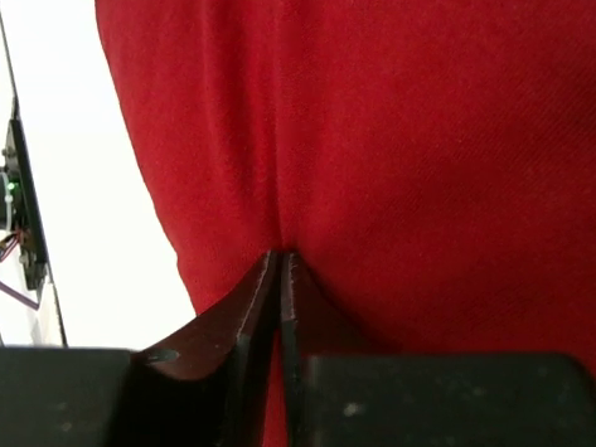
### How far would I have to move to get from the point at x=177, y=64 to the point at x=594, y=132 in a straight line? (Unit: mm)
It comes to 134 millimeters.

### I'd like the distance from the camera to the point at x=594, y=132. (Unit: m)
That's 0.073 meters.

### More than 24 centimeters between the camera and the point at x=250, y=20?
no

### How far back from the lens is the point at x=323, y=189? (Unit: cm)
The point at x=323, y=189 sits about 12.0 centimeters away.

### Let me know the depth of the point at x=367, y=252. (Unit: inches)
The point at x=367, y=252 sits about 4.4 inches away.

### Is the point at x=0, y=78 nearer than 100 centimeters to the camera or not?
yes

